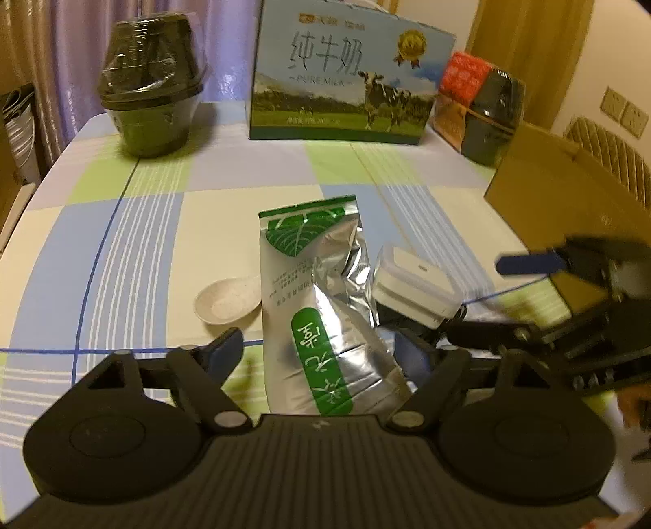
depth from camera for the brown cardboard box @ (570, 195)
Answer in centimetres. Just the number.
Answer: 24.7
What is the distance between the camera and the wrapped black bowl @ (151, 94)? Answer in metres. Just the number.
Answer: 0.242
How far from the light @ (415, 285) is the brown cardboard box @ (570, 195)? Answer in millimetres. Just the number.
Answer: 240
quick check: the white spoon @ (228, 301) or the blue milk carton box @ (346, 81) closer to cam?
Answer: white spoon
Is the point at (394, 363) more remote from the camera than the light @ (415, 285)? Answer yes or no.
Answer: No.
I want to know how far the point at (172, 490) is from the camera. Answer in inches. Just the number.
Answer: 1.4
